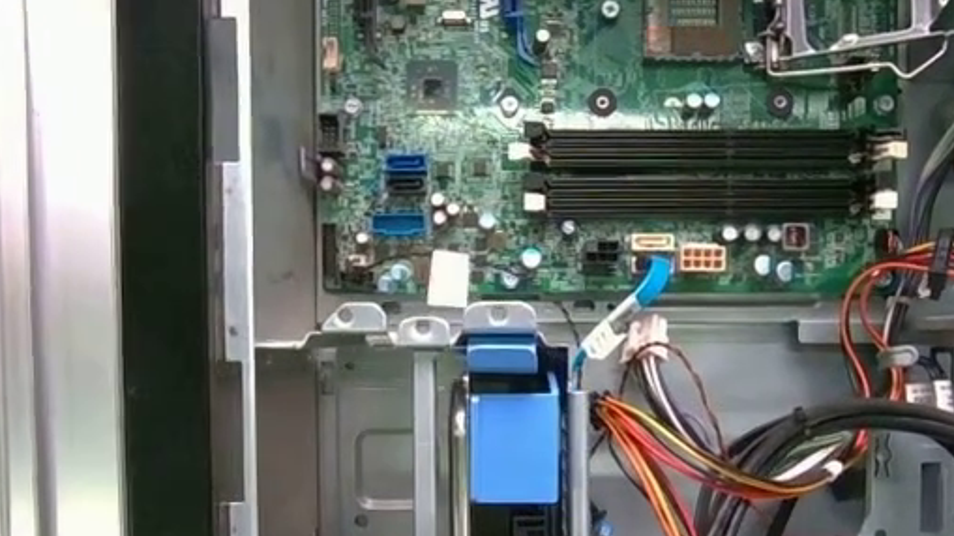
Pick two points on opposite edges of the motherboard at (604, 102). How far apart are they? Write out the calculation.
True size ≈ 24.8 cm
Opposite edges: (319, 102), (898, 102)
Size in pixels = 898 - 319 = 579 px
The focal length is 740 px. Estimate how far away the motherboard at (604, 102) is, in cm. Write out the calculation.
Distance from the camera = focal length * true size / size in pixels = 740 * 24.8 / 579 = 31.7 cm
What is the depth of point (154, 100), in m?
0.159
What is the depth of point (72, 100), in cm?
33.5
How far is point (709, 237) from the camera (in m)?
0.315
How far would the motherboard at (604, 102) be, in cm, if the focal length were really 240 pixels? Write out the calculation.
Distance from the camera = focal length * true size / size in pixels = 240 * 24.8 / 579 = 10.3 cm
